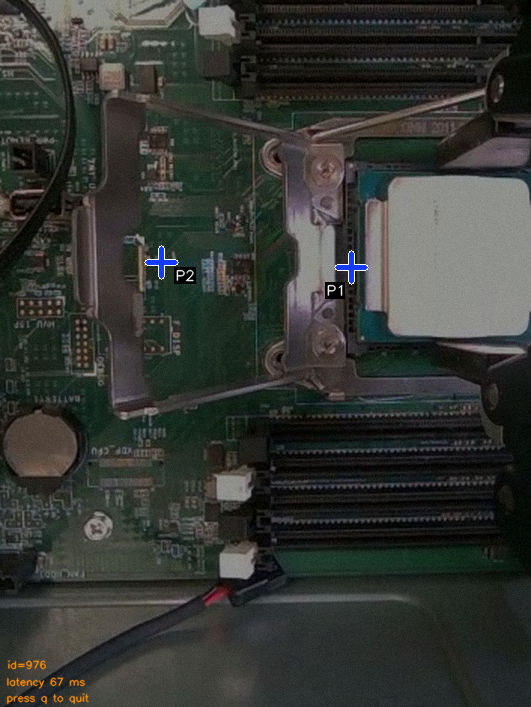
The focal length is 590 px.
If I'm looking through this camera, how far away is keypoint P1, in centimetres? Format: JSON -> {"estimate_cm": 16.0}
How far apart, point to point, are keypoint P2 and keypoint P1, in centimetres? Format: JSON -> {"estimate_cm": 5.3}
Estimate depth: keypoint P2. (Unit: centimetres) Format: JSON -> {"estimate_cm": 16.5}
